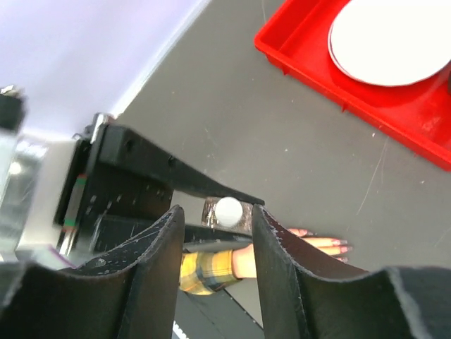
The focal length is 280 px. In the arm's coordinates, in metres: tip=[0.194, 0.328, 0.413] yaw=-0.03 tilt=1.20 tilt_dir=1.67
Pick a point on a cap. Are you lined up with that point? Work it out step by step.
Cap: pixel (229, 210)
Going straight down, the gripper lands at: (234, 217)
Offset right in the image ≈ -0.002 m
Offset up in the image ≈ 0.004 m
Image right, in the arm's axes = (cos(yaw), sin(yaw)) = (cos(-0.03), sin(-0.03)) = (1.000, -0.030)
Image up, in the arm's axes = (-sin(yaw), cos(yaw)) = (0.030, 1.000)
Move = offset right * image right + offset up * image up = -0.002 * (1.000, -0.030) + 0.004 * (0.030, 1.000) = (-0.002, 0.004) m
Target = tip + move = (0.194, 0.328) + (-0.002, 0.004) = (0.192, 0.332) m
Length of the move = sqrt((-0.002)^2 + 0.004^2) = 0.004 m
Lined up (within 0.02 m)? 0.004 < 0.02, so yes
